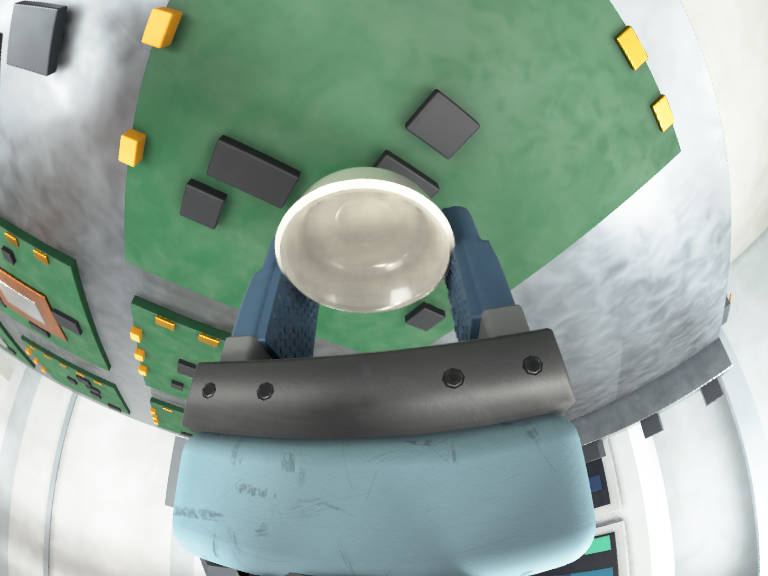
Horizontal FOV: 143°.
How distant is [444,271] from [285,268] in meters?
0.055

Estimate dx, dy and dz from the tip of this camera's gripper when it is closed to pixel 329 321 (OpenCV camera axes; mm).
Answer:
(-67, 59, 264)

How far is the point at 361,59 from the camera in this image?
16.7 cm

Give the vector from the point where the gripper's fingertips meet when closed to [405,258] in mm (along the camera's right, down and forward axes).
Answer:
(13, 3, -8)

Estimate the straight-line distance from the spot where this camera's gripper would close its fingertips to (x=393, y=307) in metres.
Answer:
0.026

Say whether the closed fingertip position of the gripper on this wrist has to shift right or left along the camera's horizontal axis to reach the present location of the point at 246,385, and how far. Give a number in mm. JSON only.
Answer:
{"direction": "left", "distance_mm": 30}

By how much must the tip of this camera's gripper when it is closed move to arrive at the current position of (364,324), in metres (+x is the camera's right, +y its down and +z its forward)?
(-0.021, 0.063, 0.271)

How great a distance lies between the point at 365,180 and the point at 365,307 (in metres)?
0.056

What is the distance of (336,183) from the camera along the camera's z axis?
79 millimetres

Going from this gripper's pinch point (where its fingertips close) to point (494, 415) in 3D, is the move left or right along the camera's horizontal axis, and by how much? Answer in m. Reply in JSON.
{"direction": "right", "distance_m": 0.026}

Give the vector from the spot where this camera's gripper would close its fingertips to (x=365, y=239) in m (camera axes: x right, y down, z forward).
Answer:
(-0.003, -0.005, -0.009)

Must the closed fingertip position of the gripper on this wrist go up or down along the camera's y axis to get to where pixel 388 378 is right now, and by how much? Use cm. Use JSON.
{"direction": "down", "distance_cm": 3.4}

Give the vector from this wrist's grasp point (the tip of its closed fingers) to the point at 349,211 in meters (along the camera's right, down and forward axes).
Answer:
(-0.009, -0.014, -0.019)

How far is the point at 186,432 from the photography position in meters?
1.042

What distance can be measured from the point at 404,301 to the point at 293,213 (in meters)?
0.055

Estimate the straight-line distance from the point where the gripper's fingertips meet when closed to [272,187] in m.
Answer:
0.147

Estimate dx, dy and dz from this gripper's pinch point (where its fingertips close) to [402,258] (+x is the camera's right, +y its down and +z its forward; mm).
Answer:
(12, 3, -7)

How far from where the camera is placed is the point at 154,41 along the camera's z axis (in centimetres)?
11.8

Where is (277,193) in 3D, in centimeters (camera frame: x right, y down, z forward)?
(-8.8, -7.8, 23.4)

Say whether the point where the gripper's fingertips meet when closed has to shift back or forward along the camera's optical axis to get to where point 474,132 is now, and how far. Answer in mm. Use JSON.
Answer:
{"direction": "forward", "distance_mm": 69}
